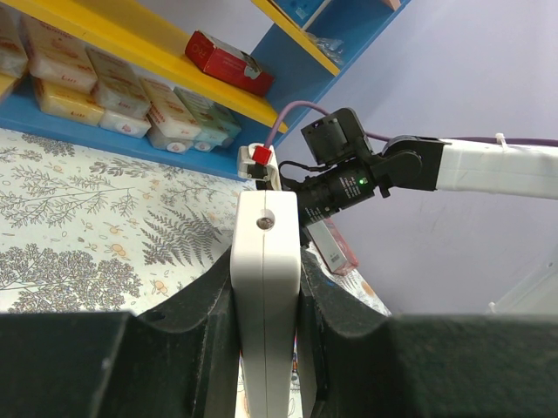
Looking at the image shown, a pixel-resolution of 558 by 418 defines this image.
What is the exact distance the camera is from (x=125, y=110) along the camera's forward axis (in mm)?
468

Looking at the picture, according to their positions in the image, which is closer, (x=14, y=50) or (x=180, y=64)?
(x=14, y=50)

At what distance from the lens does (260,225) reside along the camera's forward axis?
0.102m

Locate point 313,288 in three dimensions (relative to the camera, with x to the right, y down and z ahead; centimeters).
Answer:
(1.1, 2.1, 9.5)

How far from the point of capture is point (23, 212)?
31.8cm

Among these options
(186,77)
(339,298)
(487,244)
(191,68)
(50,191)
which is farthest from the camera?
(487,244)

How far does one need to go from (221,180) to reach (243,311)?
0.547 m

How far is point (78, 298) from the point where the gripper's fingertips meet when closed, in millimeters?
232

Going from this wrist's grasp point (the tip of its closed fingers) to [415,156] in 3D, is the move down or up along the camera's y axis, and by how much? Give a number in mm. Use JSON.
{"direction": "up", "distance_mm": 80}

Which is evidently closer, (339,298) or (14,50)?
(339,298)

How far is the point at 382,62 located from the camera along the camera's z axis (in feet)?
2.589

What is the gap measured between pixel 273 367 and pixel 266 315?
0.031m

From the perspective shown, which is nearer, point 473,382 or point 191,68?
point 473,382

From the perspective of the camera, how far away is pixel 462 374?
1.19 inches

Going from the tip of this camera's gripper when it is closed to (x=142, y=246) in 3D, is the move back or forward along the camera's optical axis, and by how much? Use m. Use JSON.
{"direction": "forward", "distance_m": 0.243}

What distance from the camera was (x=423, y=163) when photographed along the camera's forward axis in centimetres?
38.8

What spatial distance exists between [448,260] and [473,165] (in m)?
0.419

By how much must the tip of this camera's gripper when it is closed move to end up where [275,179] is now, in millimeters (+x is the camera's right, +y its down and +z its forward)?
(6, -57, 266)

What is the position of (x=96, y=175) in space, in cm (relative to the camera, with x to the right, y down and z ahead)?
(-21.6, -4.5, 41.8)

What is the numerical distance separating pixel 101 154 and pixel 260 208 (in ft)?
1.376

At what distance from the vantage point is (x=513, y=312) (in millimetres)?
424

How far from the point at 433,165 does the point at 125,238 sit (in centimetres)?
35.7

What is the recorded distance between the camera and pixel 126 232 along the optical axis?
389 mm

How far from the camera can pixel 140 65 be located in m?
0.392

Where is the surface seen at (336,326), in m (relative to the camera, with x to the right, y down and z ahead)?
(0.012, 0.022, 0.065)

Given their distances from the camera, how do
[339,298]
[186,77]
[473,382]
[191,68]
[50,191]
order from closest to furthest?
[473,382] → [339,298] → [50,191] → [186,77] → [191,68]

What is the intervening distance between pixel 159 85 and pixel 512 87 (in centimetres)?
67.0
